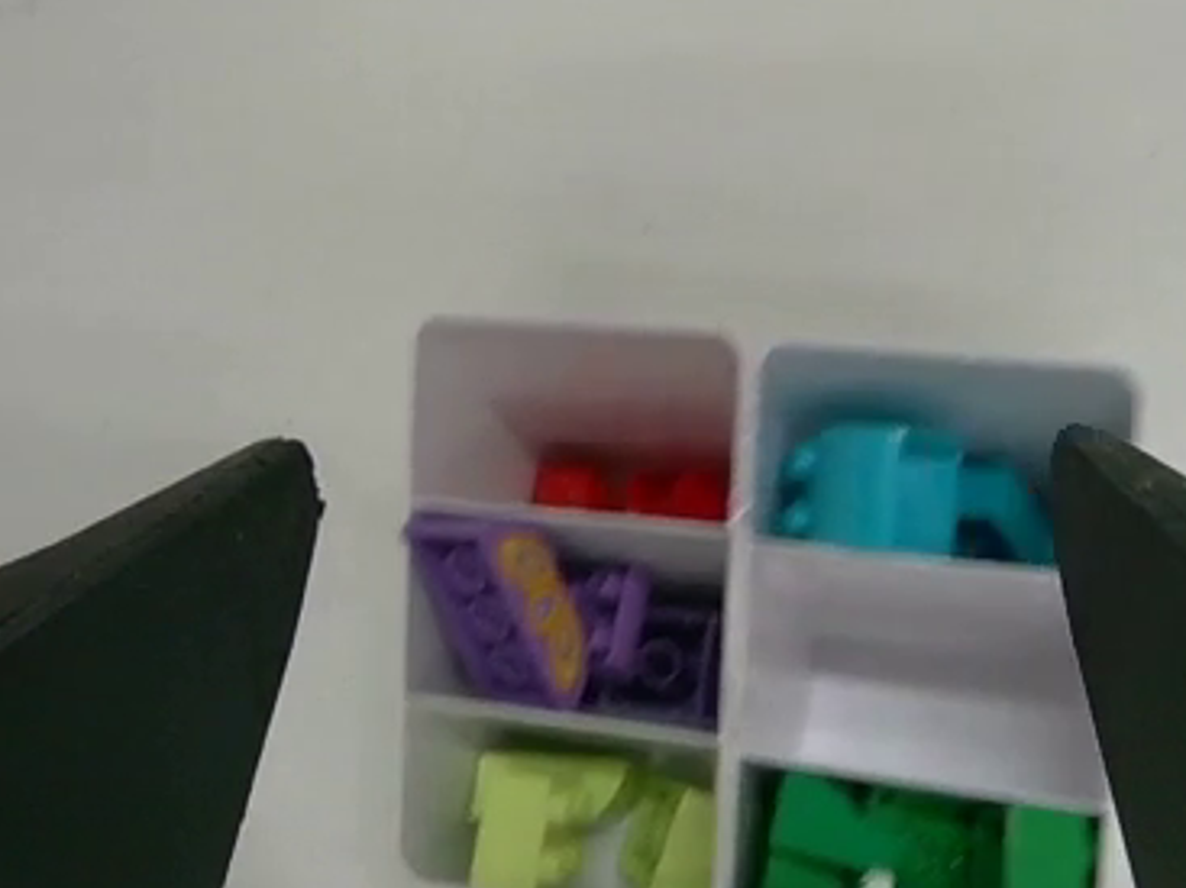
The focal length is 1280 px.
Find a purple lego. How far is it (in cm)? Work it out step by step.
Position in the image: (492, 576)
Edges: (447, 632), (563, 583)
Size in the image = sqrt((563 - 447)**2 + (632 - 583)**2) = 126 px
Actual size ~ 3.6 cm
Distance = focal length * actual size / size in the image = 1280 * 3.6 / 126 = 36.6 cm
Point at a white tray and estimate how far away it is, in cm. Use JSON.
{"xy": [922, 673], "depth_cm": 40.8}
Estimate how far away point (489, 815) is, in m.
0.358
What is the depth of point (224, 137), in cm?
57.1
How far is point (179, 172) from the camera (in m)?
0.569
